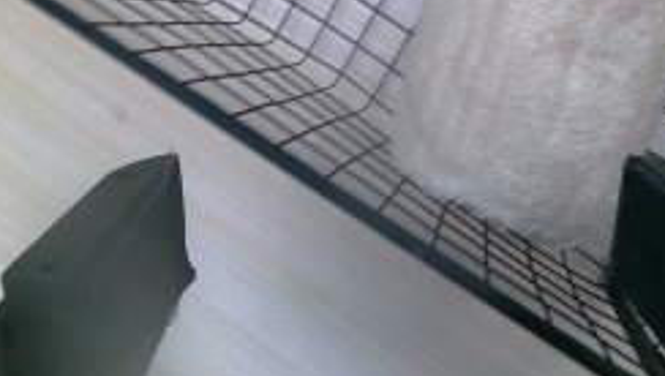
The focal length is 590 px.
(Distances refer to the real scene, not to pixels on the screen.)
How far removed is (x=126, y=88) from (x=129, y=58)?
10.0cm

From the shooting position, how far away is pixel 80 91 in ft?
0.745

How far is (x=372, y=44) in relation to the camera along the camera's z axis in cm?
19.3

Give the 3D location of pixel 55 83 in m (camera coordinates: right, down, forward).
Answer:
(-0.107, -0.041, 0.230)

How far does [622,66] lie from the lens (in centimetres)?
12.2

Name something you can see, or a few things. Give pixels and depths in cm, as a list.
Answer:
- white fuzzy roll (560, 42): 12.0 cm

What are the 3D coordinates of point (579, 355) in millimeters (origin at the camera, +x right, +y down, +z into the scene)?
(46, 31, 112)

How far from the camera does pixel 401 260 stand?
20.0 centimetres

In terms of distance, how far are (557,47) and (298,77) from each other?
0.100 m

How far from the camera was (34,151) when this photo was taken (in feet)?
0.776

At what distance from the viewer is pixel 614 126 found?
0.409ft

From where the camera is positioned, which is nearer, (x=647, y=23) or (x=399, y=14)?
(x=647, y=23)

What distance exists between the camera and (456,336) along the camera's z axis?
0.199 metres

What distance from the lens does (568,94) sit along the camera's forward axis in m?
0.123

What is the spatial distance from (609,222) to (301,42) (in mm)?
115

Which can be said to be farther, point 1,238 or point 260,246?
point 1,238

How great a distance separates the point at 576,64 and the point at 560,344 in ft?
0.187
